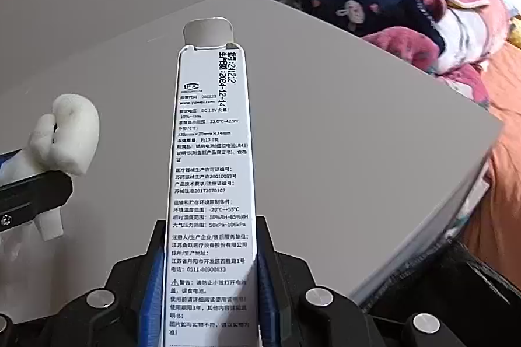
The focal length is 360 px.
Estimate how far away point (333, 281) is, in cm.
22.0
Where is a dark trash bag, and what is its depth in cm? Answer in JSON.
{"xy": [472, 332], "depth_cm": 27.1}
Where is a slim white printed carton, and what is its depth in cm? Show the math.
Location: (212, 216)
Edges: (165, 232), (256, 232)
Apparent size = 256 - 165 = 91 px
True size ~ 2.7 cm
Distance = focal length * true size / apparent size = 360 * 2.7 / 91 = 10.7 cm
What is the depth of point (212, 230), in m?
0.10
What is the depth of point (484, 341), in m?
0.26
